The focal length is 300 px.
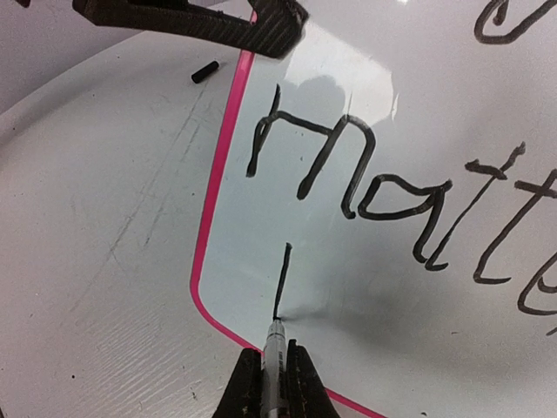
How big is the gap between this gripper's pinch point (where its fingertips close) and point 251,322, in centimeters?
6.9

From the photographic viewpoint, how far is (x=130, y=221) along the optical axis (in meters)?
0.24

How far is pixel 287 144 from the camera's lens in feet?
0.38

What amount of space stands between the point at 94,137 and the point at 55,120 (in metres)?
0.10

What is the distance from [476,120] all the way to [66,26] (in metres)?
0.54

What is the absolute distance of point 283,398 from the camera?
0.07 meters

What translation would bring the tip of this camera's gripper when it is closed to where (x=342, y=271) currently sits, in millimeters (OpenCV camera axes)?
(28, -25, 30)

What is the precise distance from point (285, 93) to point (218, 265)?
0.09m

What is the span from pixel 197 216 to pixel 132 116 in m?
0.17

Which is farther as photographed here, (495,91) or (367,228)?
(367,228)

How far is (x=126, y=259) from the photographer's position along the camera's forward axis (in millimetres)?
226

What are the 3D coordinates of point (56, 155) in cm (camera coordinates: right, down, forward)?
(-25.4, -6.4, 28.9)

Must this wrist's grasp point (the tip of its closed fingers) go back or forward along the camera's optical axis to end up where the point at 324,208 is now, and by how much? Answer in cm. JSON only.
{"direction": "forward", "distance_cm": 2.4}

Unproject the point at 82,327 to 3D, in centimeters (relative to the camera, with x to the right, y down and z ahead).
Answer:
(-15.1, 9.5, 19.6)

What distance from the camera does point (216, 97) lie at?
32.2 centimetres

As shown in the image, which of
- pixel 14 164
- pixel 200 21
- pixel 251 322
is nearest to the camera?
pixel 200 21

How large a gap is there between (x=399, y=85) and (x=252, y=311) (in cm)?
12.9

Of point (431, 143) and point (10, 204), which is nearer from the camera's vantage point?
point (431, 143)

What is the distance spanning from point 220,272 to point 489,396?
0.16 metres

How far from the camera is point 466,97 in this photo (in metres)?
0.08

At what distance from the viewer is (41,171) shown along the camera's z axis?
27.8cm

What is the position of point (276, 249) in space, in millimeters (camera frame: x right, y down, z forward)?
(2, 18, 135)

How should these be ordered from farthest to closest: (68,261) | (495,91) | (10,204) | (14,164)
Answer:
(14,164)
(10,204)
(68,261)
(495,91)

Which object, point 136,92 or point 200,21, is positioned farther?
point 136,92

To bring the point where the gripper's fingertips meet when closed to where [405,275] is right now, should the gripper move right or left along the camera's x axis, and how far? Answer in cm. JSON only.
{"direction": "right", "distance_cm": 5.2}

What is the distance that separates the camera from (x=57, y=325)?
195 millimetres

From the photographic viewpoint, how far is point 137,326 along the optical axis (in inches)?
7.82
